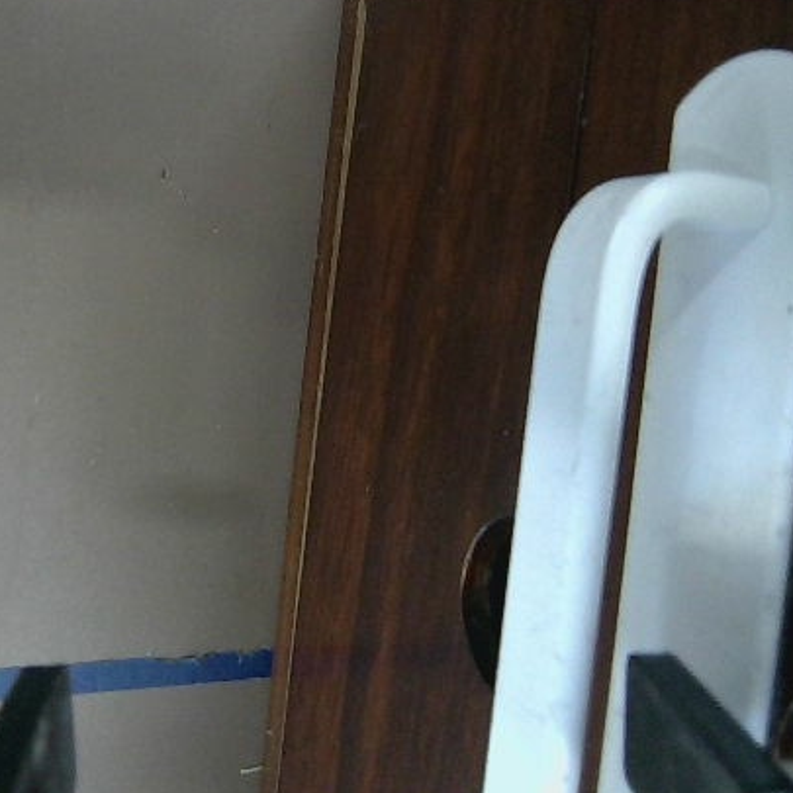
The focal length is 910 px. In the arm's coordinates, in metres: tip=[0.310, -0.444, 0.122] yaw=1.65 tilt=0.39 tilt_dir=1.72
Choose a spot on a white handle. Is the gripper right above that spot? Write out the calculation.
White handle: pixel (737, 218)
Where the gripper would land: (157, 515)
Error right in the image ≈ 0.047 m
Error up in the image ≈ 0.078 m
Image right, in the arm's axes = (cos(yaw), sin(yaw)) = (cos(1.65), sin(1.65)) = (-0.079, 0.997)
Image up, in the arm's axes = (-sin(yaw), cos(yaw)) = (-0.997, -0.079)
Move = error right × image right + error up × image up = 0.047 × (-0.079, 0.997) + 0.078 × (-0.997, -0.079) = (-0.081, 0.041) m
Target = tip + move = (0.310, -0.444) + (-0.081, 0.041) = (0.229, -0.403) m
Distance to move = √((-0.081)² + 0.041²) = 0.091 m
Lined up (within 0.02 m)? 0.091 ≥ 0.02, so no
